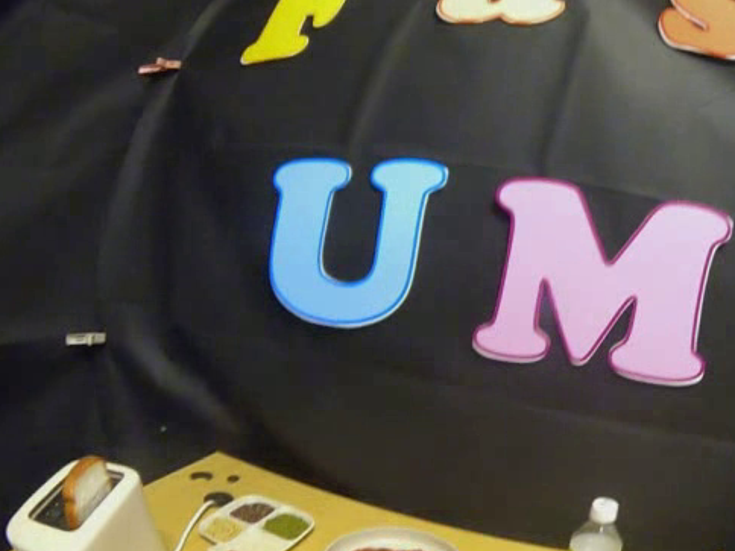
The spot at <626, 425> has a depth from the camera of 25.4 inches.
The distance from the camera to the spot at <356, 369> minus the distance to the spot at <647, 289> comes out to 8.5 inches.
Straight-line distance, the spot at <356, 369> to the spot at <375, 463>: 7.7 inches.
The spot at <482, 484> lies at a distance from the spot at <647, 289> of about 18.2 inches.
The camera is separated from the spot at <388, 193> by 32.9 inches.
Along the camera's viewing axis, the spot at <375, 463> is 33.1 inches out.
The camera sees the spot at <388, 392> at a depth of 32.7 inches.
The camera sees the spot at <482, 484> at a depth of 29.5 inches.
